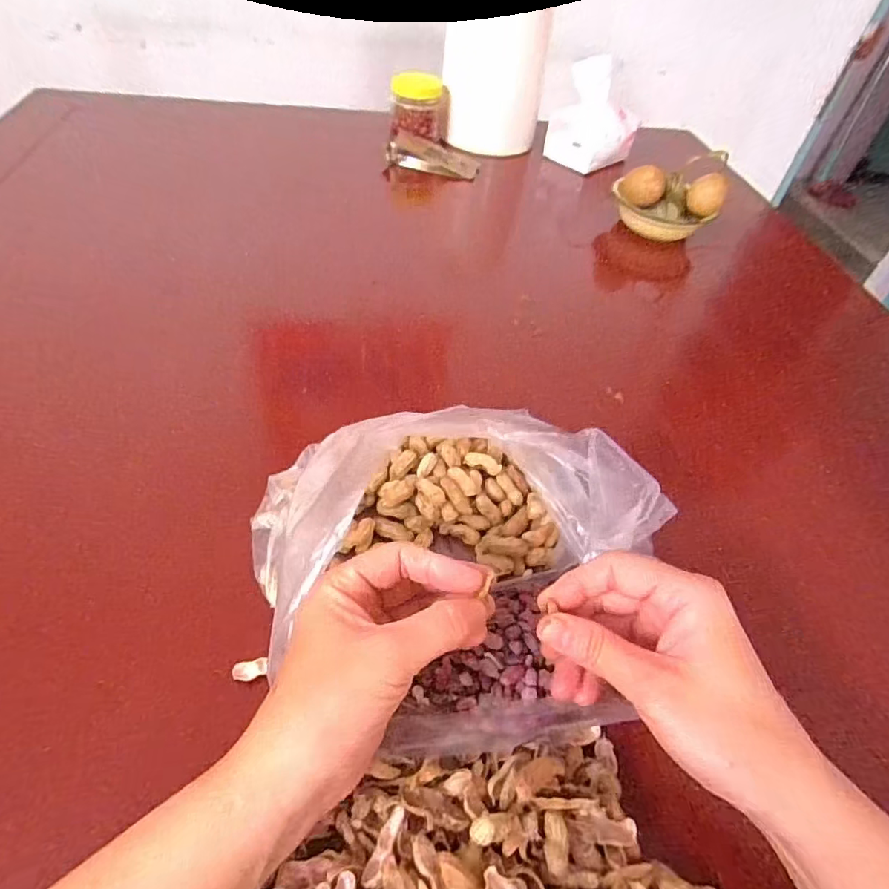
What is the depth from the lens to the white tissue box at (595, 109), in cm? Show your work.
Edge pixels: (613, 57), (565, 168)
Real span across the view: about 18.3 cm
Apparent span = sqrt((613 - 565)^2 + (168 - 57)^2) = 121 px
Focal length: about 520 px
Distance = focal length * real span / apparent span = 520 * 18.3 / 121 = 78.6 cm
